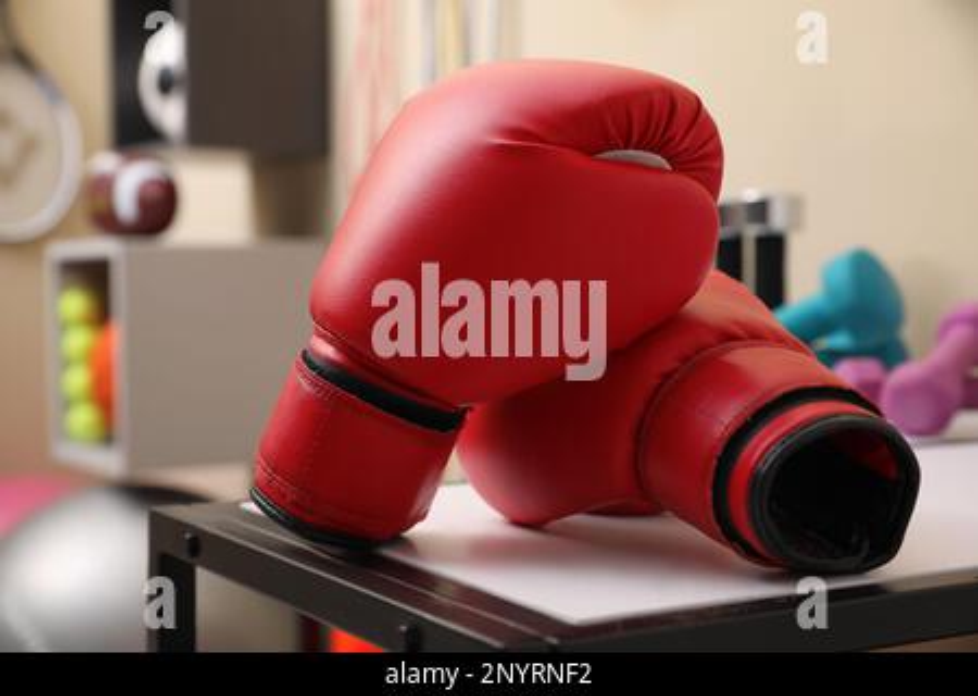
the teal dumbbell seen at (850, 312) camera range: 2.24 metres.
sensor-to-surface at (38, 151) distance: 4.63 metres.
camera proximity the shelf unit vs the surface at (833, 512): The surface at (833, 512).
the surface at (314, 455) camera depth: 1.63 metres.
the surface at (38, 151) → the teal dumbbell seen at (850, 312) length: 2.78 metres.
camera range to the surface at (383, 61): 3.47 metres.
